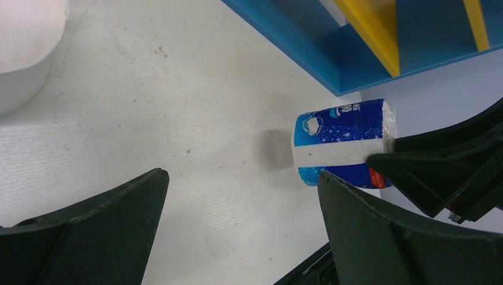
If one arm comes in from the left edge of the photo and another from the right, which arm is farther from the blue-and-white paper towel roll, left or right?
left
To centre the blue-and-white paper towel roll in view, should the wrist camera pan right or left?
right
